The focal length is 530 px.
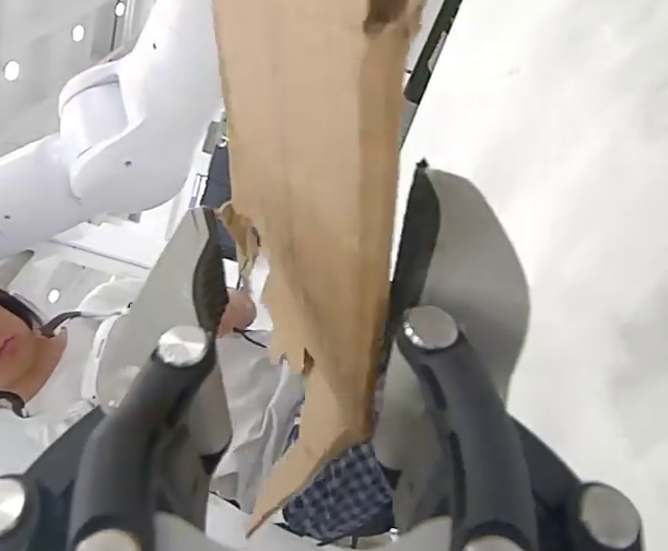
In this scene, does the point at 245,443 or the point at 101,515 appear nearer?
the point at 101,515

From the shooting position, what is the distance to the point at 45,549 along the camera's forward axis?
2.75 inches

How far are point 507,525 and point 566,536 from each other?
0.038 feet

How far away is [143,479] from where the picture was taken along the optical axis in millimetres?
72

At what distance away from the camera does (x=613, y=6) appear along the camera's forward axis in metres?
0.285

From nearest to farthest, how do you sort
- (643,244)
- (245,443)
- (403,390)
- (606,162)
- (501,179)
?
(403,390)
(643,244)
(606,162)
(501,179)
(245,443)

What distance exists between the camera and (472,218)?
3.91 inches

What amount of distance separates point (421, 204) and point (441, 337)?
0.032 metres

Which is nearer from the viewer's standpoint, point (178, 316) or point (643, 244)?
point (178, 316)

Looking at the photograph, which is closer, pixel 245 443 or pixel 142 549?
pixel 142 549

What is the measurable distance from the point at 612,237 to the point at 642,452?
10.2 centimetres

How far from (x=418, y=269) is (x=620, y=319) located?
0.647 feet

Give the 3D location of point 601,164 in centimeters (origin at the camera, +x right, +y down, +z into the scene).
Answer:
(15.0, -6.3, 27.9)

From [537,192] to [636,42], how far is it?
4.20 inches

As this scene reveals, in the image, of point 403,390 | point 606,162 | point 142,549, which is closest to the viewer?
point 142,549

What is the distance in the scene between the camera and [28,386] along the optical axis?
0.801 m

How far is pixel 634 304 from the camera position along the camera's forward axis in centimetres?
24.4

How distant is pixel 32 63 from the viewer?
427.2cm

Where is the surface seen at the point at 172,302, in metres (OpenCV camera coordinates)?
(-0.030, 0.004, 0.100)

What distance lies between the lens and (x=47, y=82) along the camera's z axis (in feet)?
14.838

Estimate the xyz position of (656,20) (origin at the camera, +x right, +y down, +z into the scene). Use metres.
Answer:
(0.172, -0.135, 0.252)

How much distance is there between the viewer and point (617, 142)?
27.0 centimetres

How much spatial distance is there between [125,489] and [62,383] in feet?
2.816
